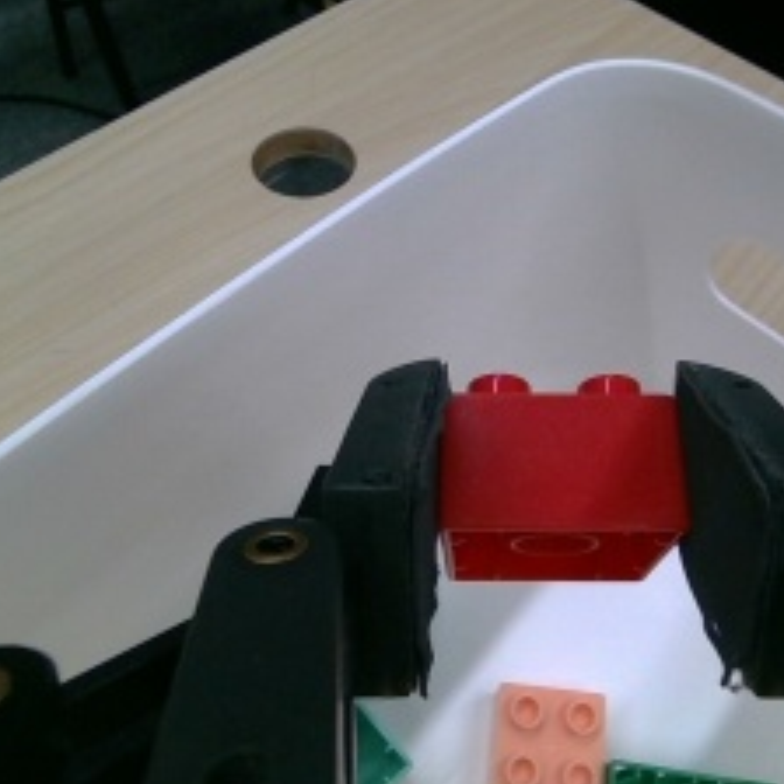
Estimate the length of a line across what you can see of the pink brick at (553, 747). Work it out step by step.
True size ≈ 3.1 cm
Edges: (495, 743), (603, 752)
Apparent size = √((603 − 495)² + (752 − 743)²) = 108 px
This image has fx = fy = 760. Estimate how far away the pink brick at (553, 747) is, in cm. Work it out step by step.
Depth = focal length × true size ÷ apparent size = 760 × 3.1 ÷ 108 = 21.8 cm
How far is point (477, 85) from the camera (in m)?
0.414
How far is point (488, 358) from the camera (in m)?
0.244
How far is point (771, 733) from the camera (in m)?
0.243
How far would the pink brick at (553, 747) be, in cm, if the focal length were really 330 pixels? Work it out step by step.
Depth = focal length × true size ÷ apparent size = 330 × 3.1 ÷ 108 = 9.5 cm
